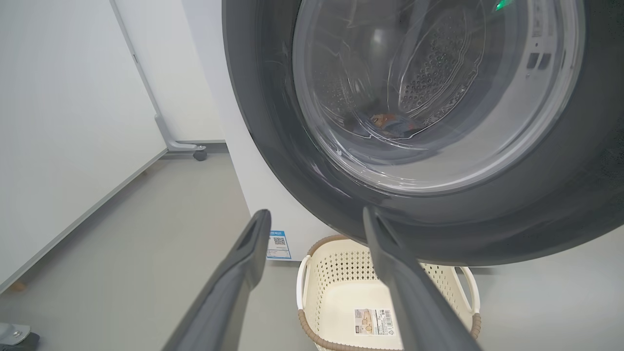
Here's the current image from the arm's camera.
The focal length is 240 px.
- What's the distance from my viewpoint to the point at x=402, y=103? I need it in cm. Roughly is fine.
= 38
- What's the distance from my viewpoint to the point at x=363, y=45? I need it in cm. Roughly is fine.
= 34
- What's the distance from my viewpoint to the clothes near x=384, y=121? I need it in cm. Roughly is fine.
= 40
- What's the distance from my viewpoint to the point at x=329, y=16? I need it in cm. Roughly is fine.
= 31
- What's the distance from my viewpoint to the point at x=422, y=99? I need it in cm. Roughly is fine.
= 37
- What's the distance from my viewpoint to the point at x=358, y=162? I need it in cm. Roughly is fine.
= 40
